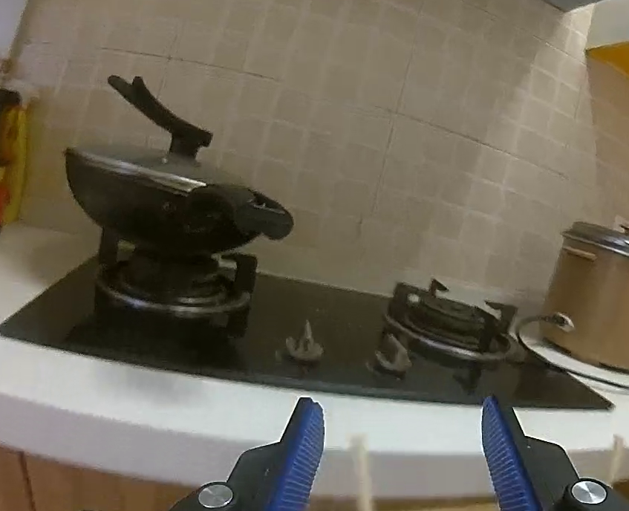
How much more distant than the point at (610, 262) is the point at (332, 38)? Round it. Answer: around 0.16 metres
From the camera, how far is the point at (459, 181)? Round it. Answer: around 0.93 metres
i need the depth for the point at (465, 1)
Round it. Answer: around 0.85 metres
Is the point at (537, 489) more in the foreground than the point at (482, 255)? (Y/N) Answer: Y
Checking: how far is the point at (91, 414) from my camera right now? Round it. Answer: around 0.29 metres
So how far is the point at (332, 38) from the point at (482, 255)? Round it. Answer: around 0.57 metres
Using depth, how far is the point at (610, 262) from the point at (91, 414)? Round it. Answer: around 0.79 metres
